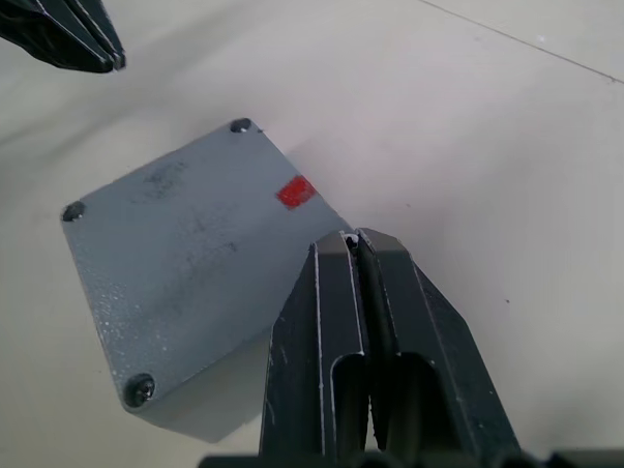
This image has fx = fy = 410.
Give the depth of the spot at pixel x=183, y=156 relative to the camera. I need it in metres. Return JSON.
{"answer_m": 0.139}
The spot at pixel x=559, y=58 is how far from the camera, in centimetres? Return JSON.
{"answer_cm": 22.7}
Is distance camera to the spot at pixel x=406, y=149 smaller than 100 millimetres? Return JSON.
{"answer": false}
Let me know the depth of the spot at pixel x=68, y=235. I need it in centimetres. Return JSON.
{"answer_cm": 12.4}
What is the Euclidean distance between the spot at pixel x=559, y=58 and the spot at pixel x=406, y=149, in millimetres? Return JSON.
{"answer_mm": 116}
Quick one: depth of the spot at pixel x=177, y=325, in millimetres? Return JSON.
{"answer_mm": 101}
